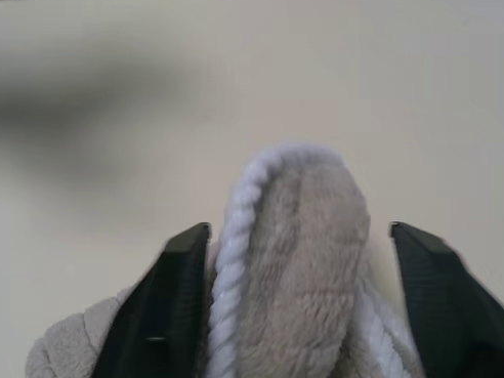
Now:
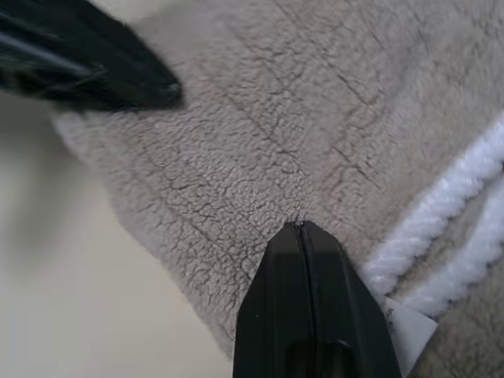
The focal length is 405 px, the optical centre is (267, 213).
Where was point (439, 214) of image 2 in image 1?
out of view
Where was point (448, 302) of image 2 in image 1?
out of view
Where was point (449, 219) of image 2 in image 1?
out of view
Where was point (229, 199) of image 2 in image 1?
out of view
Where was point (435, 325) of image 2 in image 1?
out of view
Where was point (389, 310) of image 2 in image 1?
out of view
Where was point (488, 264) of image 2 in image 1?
out of view
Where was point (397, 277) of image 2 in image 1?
out of view
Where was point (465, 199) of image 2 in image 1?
out of view
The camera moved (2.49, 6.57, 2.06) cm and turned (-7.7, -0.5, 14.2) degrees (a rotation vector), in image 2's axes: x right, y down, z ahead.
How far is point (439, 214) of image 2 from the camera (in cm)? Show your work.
Same point in image 1: out of view, so can't triangulate
Estimated depth ≈ 13.6 cm
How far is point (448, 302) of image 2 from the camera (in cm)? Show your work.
Same point in image 1: out of view, so can't triangulate
Estimated depth ≈ 13.0 cm
